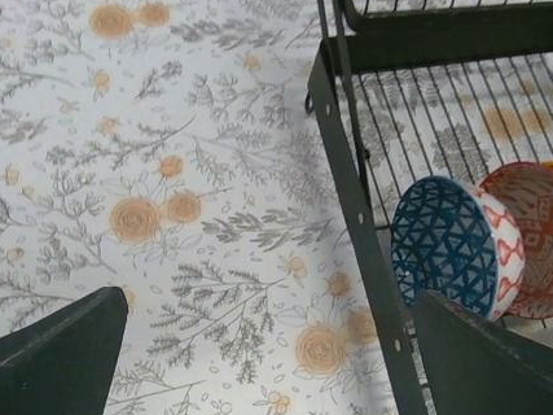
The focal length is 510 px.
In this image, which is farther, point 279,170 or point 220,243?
point 279,170

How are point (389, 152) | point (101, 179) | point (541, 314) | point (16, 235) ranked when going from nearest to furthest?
1. point (541, 314)
2. point (16, 235)
3. point (101, 179)
4. point (389, 152)

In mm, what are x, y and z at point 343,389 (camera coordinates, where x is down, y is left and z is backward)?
(140, -52, -383)

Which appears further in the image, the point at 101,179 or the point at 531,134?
the point at 531,134

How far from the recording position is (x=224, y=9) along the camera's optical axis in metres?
0.509

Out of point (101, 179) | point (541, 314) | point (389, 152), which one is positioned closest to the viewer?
point (541, 314)

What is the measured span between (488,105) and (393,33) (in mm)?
166

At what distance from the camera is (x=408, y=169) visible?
466 mm

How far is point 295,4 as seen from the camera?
20.61 inches

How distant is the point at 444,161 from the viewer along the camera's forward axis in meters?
0.474

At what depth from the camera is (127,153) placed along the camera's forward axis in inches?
17.12

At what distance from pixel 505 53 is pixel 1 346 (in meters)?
0.499

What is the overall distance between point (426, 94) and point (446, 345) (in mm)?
419

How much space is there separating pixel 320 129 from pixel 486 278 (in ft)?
0.659

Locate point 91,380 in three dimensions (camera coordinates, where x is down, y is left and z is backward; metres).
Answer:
(0.042, 0.045, -0.121)

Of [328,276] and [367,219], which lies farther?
[328,276]

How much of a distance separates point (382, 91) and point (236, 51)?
0.472ft

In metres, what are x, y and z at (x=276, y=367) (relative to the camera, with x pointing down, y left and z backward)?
(0.123, 0.000, -0.382)

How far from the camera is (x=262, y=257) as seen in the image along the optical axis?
0.415 m

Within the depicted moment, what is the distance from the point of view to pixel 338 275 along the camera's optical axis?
418 millimetres

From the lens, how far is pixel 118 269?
39.6cm

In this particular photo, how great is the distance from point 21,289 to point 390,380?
0.938ft

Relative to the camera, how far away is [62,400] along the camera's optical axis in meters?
0.104
